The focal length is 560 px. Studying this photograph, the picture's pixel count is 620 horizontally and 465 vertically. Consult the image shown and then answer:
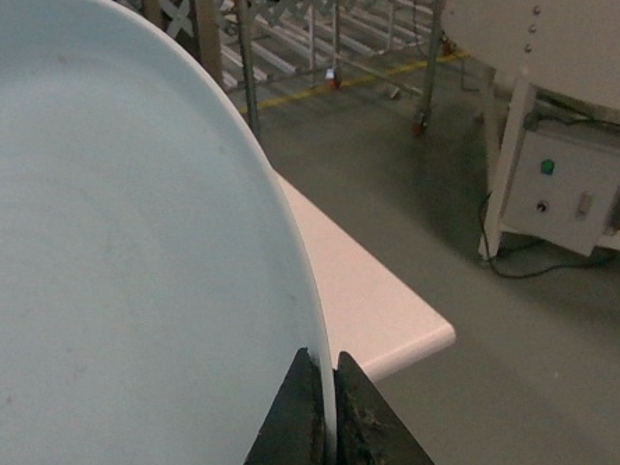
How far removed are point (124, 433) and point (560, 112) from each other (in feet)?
5.659

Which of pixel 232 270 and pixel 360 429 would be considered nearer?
pixel 360 429

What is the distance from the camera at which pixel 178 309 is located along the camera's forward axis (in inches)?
4.49

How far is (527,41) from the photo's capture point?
143.8 centimetres

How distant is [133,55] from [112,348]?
0.209 ft

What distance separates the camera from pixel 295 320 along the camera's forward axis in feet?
0.322

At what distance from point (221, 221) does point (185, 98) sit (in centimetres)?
2.6

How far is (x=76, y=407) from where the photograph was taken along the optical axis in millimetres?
122

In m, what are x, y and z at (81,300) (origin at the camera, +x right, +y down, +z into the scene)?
(-0.053, 0.016, 0.126)

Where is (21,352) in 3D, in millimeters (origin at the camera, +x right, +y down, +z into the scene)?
(-70, 29, 131)

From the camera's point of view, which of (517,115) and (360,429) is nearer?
(360,429)

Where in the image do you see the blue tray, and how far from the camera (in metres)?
(37, 285), 0.131 metres

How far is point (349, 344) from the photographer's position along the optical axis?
51.0 centimetres

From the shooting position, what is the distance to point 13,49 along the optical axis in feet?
0.429

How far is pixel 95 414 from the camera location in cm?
12.0

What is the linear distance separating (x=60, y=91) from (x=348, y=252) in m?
0.506

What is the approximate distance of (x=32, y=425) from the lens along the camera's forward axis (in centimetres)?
12.6

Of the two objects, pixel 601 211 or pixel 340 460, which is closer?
pixel 340 460
